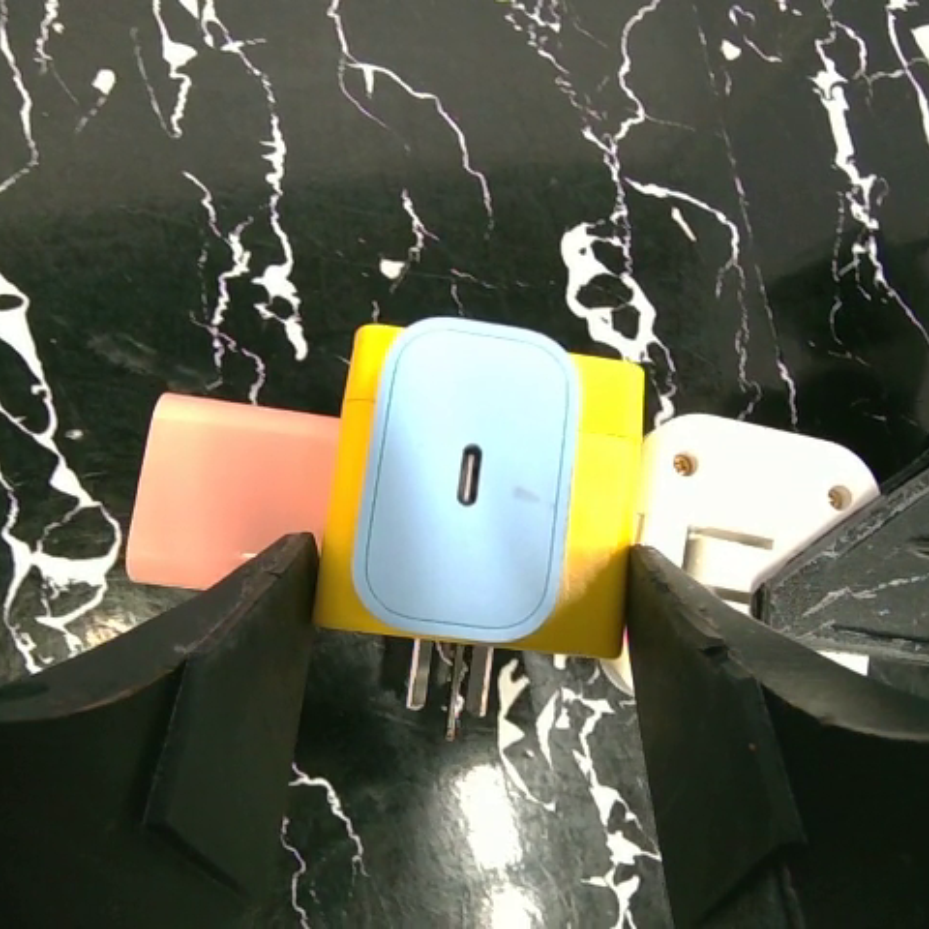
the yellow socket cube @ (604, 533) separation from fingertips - 2.7 cm
